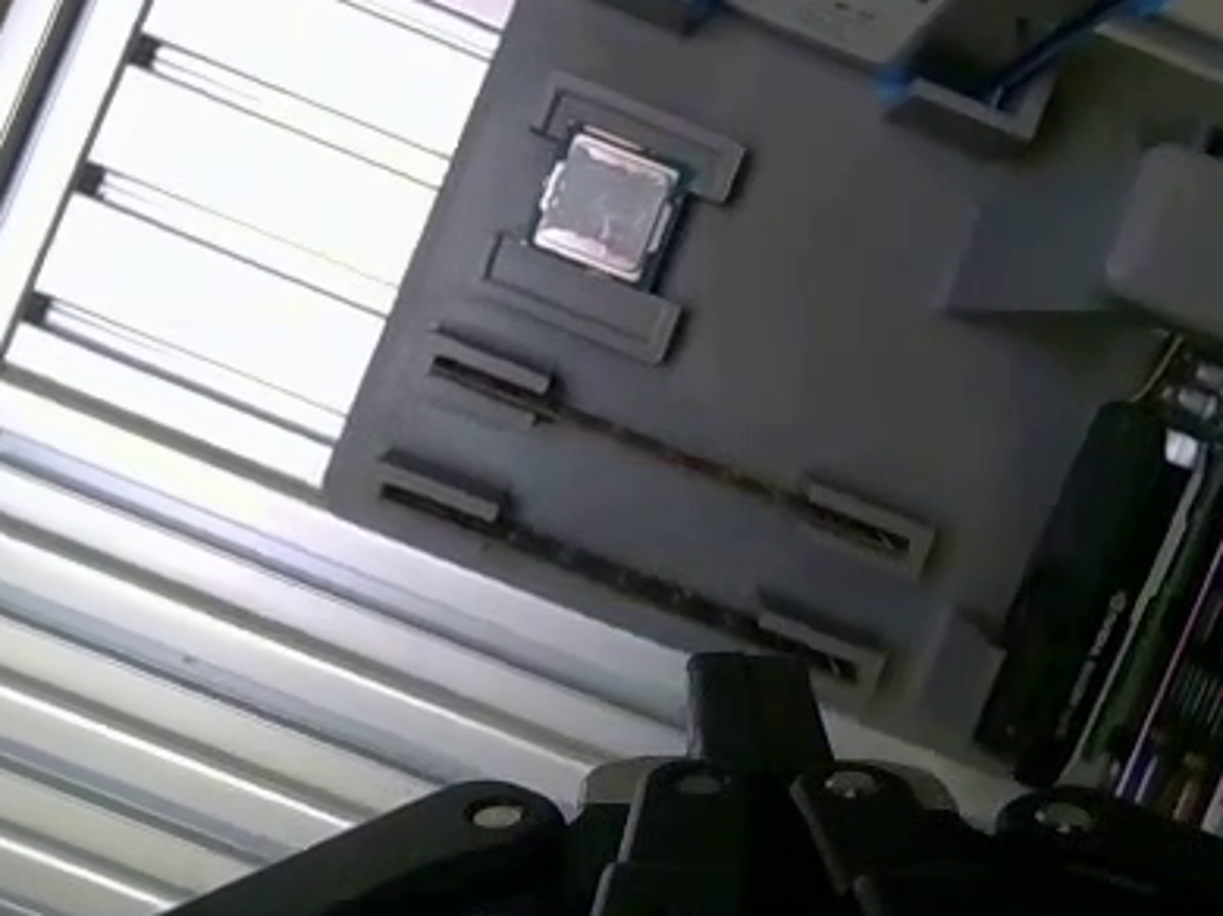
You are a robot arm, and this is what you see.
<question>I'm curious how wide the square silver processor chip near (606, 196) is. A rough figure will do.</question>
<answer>approx. 3 cm</answer>
